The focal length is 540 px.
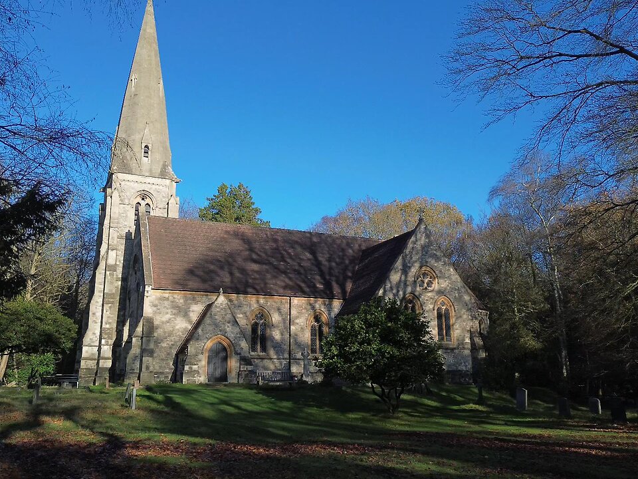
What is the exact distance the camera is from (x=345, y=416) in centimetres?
1877

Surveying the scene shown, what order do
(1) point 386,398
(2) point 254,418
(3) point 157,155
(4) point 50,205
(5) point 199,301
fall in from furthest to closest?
(3) point 157,155, (5) point 199,301, (1) point 386,398, (2) point 254,418, (4) point 50,205

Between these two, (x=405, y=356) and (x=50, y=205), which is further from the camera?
(x=405, y=356)

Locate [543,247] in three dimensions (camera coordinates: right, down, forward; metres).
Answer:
(13.98, 0.48, 33.81)

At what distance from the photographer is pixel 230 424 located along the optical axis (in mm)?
15484

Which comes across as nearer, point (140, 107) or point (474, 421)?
point (474, 421)

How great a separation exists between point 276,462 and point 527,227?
29067 mm

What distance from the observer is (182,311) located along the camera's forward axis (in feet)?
93.5

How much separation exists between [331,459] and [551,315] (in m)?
28.7

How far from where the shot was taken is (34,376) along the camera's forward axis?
117ft

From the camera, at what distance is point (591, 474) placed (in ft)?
29.4

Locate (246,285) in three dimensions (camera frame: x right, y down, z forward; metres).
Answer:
(-4.03, 2.58, 30.30)

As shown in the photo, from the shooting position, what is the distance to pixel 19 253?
978 cm

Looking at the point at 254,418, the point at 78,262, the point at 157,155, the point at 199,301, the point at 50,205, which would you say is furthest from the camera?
the point at 78,262

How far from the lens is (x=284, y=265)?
32.8m

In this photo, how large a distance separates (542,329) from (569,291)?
9.89ft

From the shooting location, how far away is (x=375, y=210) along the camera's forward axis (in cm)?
5822

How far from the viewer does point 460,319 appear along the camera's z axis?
2999 centimetres

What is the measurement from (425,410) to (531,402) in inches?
322

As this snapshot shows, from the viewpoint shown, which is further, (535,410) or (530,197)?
(530,197)

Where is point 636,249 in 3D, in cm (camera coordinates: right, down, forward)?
(595, 19, 1016)

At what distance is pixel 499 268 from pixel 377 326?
67.3 ft

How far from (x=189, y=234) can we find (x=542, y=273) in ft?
74.0
